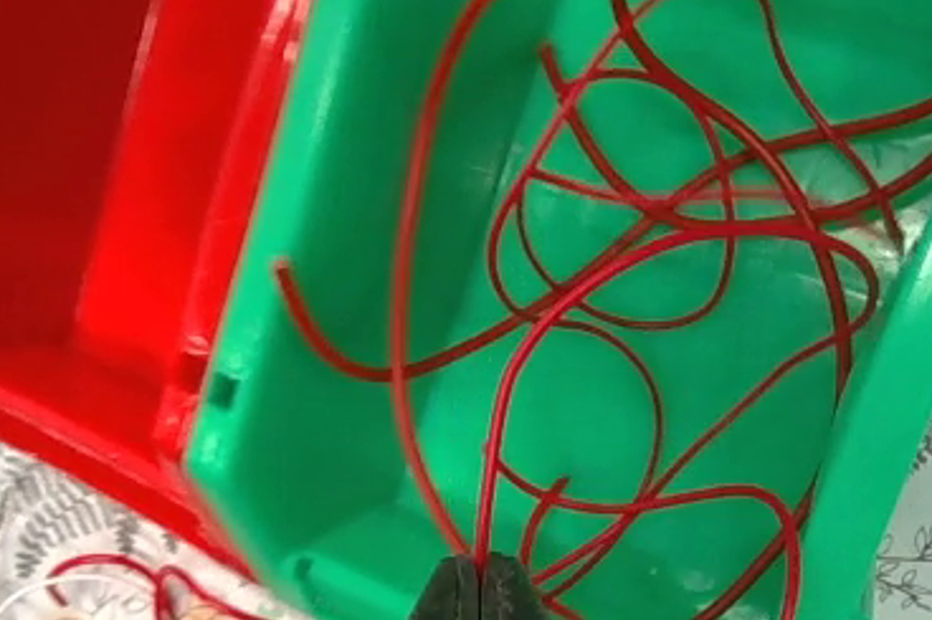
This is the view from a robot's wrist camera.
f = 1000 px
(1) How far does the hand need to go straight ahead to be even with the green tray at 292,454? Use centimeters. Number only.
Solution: 5.0
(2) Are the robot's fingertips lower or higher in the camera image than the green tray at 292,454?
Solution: lower
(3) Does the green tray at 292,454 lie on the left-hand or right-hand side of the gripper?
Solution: left
